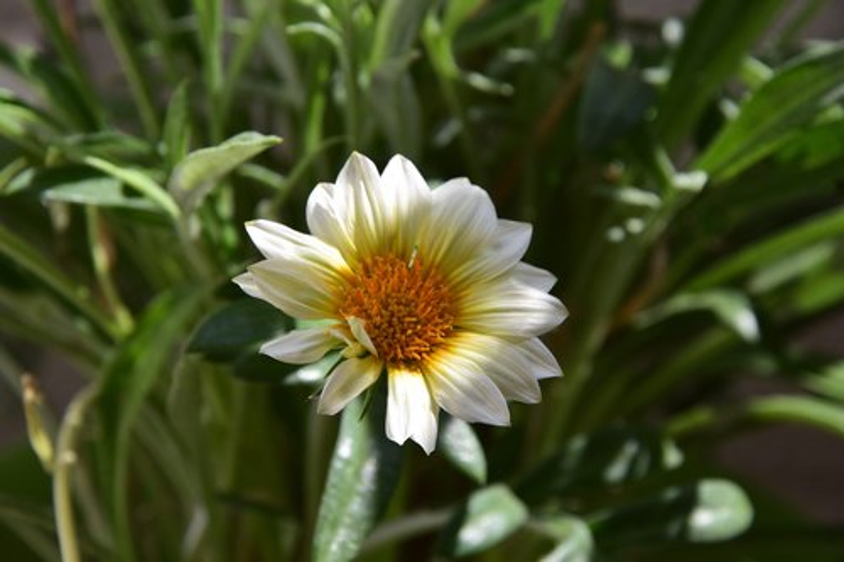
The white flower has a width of 2.6 inches.
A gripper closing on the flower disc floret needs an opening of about 0.9 inches.
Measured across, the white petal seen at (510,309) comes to 0.4 inches.
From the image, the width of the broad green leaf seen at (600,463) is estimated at 0.6 inches.
